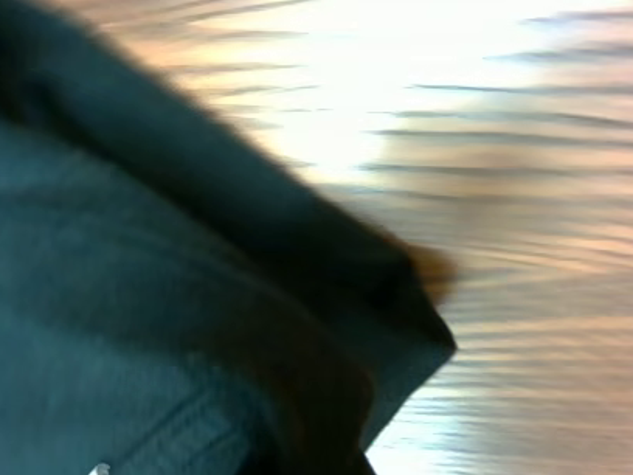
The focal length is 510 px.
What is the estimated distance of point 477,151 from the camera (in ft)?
0.46

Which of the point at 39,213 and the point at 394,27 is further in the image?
the point at 39,213

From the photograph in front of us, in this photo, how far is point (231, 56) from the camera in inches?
5.74

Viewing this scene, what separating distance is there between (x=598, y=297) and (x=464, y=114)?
0.207 feet

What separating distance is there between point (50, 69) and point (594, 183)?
16.3 centimetres

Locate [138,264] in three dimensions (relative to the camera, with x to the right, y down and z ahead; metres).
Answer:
(-0.056, 0.009, 0.158)

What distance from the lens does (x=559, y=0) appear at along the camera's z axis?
0.422 feet

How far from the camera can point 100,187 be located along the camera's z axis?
156 millimetres

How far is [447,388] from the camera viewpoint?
15.4 cm

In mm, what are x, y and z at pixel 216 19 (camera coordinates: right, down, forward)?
(-29, -63, 144)

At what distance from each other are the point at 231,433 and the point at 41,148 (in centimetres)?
10.9

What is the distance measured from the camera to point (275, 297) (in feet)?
0.50

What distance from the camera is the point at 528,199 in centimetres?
13.9

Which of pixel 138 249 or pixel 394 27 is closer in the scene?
pixel 394 27

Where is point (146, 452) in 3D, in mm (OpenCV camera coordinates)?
(-58, 74, 169)

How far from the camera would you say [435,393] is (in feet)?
0.51

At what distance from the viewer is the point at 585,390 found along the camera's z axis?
0.482 ft

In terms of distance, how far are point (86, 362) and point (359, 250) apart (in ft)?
0.33

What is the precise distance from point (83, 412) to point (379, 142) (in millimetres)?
136

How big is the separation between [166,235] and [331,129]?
0.06 m
